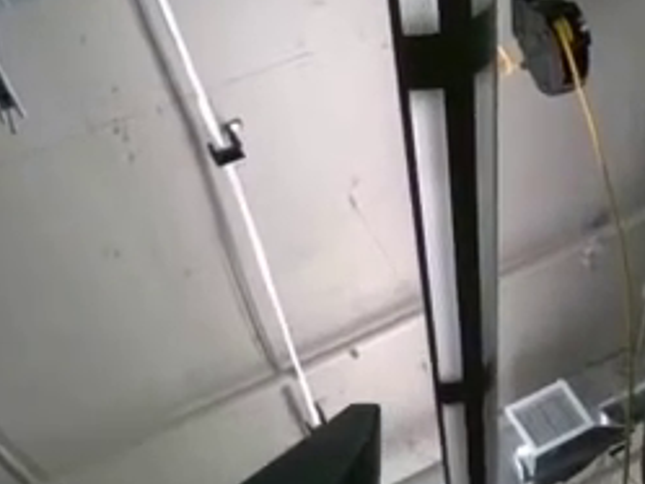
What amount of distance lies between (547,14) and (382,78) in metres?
0.56

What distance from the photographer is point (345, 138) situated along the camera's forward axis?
2491mm

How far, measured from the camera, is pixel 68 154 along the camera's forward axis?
221.3cm

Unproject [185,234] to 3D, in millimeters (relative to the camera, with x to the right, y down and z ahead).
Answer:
(-384, -18, 2503)

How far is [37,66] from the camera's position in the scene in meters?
2.04

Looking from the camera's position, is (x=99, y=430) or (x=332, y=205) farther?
(x=99, y=430)

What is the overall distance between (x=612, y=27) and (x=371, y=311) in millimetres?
1252

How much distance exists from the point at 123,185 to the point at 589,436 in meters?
2.48

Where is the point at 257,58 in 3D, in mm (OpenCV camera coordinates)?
(-156, -466, 2228)

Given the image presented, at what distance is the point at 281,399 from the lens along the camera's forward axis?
10.279 ft

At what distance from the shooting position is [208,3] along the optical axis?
2.10 m

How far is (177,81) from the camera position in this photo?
2183 mm

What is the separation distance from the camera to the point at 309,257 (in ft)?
9.03

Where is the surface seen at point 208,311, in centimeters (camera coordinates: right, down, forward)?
(-35.1, 22.5, 273.5)

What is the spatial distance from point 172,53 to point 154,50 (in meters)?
0.04

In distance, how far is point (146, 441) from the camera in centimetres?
303.9

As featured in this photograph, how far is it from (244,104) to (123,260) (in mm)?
574

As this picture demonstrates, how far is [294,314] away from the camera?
2883 mm

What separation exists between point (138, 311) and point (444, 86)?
1.41 metres
